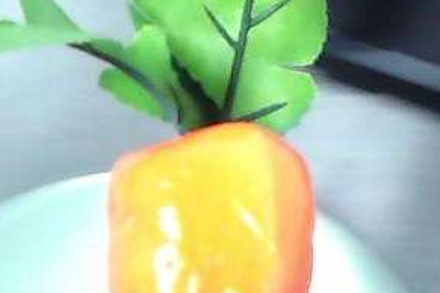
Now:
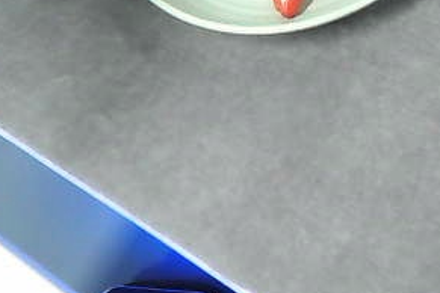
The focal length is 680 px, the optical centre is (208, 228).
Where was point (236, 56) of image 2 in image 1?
out of view
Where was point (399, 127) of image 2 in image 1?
out of view
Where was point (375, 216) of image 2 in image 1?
out of view
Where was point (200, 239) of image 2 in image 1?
out of view
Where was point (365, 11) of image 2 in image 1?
out of view
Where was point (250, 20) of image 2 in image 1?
out of view
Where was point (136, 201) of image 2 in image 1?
out of view
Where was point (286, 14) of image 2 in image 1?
out of view
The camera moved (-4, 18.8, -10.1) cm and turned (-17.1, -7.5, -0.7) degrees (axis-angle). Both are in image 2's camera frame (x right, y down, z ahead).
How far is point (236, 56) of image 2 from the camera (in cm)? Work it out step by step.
Match in image 1: out of view, so can't triangulate
Estimated depth ~ 35.0 cm
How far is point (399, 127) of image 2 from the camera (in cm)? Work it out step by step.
Match in image 1: out of view, so can't triangulate
Estimated depth ~ 31.8 cm
